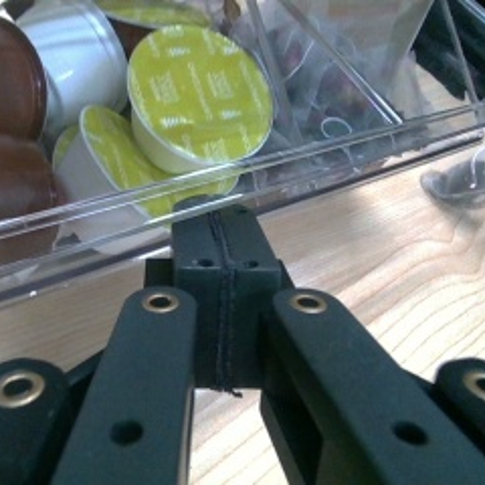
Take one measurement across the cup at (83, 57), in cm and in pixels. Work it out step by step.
True size ≈ 2.7 cm
Edge pixels: (46, 68), (122, 47)
Apparent size = sqrt((122 - 46)^2 + (68 - 47)^2) = 79 px
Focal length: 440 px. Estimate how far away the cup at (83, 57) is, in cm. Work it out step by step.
Depth = focal length * true size / apparent size = 440 * 2.7 / 79 = 15.0 cm
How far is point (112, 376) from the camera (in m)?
0.06
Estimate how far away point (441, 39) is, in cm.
24.0
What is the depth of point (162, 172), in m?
0.15
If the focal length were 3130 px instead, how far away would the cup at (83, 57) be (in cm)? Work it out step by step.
Depth = focal length * true size / apparent size = 3130 * 2.7 / 79 = 107.0 cm
